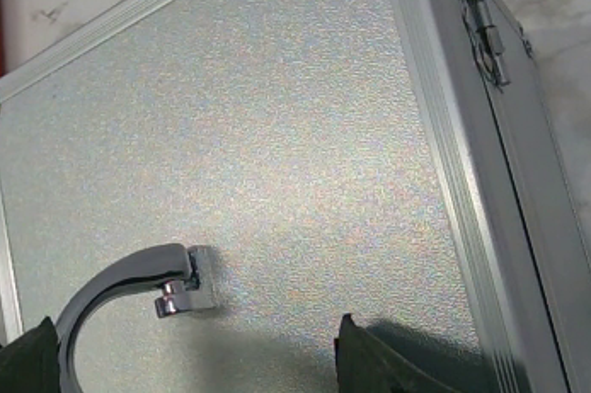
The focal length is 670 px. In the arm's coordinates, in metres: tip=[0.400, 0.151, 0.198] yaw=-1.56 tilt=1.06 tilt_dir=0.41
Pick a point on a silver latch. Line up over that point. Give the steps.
Silver latch: pixel (486, 38)
Going straight down, the gripper lands at: (253, 335)
Gap right in the image ≈ 0.051 m
Gap up in the image ≈ 0.077 m
Image right, in the arm's axes = (cos(yaw), sin(yaw)) = (cos(-1.56), sin(-1.56)) = (0.011, -1.000)
Image up, in the arm's axes = (-sin(yaw), cos(yaw)) = (1.000, 0.011)
Move = gap right * image right + gap up * image up = 0.051 * (0.011, -1.000) + 0.077 * (1.000, 0.011) = (0.078, -0.050) m
Goal = tip + move = (0.400, 0.151) + (0.078, -0.050) = (0.478, 0.101) m
Length of the move = sqrt(0.078^2 + (-0.050)^2) = 0.093 m
Already lined up (within 0.02 m)? 0.093 >= 0.02, so no
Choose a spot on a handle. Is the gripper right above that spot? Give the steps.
Handle: pixel (169, 267)
Going straight down, the gripper lands at: (253, 335)
Gap right in the image ≈ -0.018 m
Gap up in the image ≈ 0.017 m
Image right, in the arm's axes = (cos(yaw), sin(yaw)) = (cos(-1.56), sin(-1.56)) = (0.011, -1.000)
Image up, in the arm's axes = (-sin(yaw), cos(yaw)) = (1.000, 0.011)
Move = gap right * image right + gap up * image up = -0.018 * (0.011, -1.000) + 0.017 * (1.000, 0.011) = (0.017, 0.018) m
Goal = tip + move = (0.400, 0.151) + (0.017, 0.018) = (0.417, 0.169) m
Length of the move = sqrt(0.017^2 + 0.018^2) = 0.025 m
Lined up (within 0.02 m)? 0.025 >= 0.02, so no
